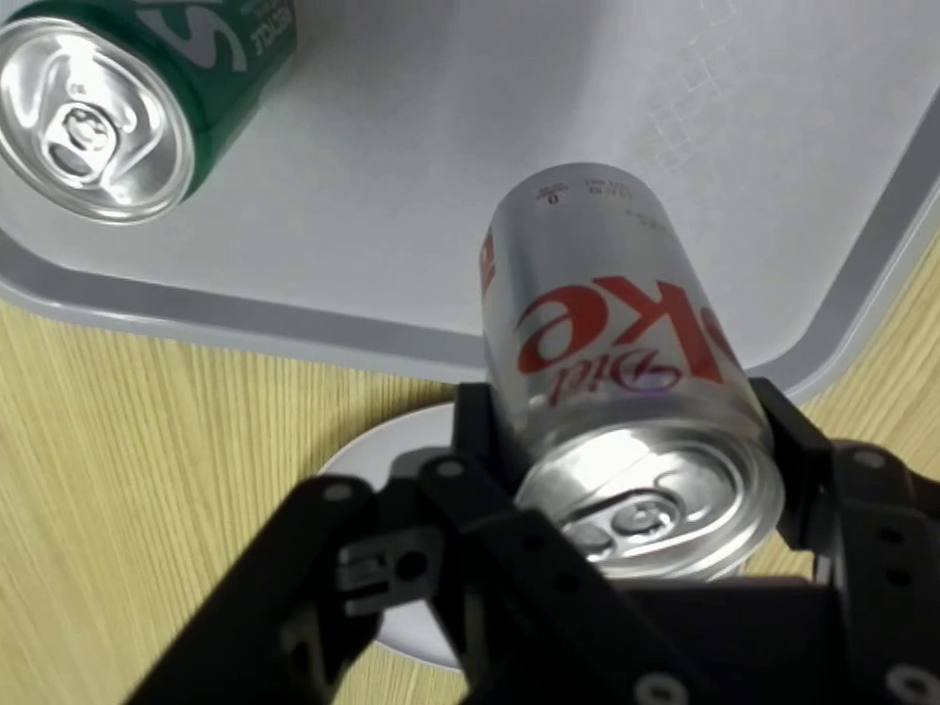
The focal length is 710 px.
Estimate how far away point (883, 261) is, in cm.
29.4
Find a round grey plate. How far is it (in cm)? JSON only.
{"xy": [412, 637], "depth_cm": 49.6}
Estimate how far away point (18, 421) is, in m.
0.401
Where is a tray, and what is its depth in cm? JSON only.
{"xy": [800, 116], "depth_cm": 27.2}
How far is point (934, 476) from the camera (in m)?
0.387
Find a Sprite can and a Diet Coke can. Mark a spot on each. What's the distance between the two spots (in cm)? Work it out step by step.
Sprite can: at (120, 79), depth ≈ 17.3 cm
Diet Coke can: at (630, 412), depth ≈ 12.6 cm
Difference across the image ≈ 13.7 cm
Depth difference = 17.3 - 12.6 = 4.7 cm
Total distance = √(difference across the image² + depth difference²) = √(13.7² + 4.7²) = 14.5 cm
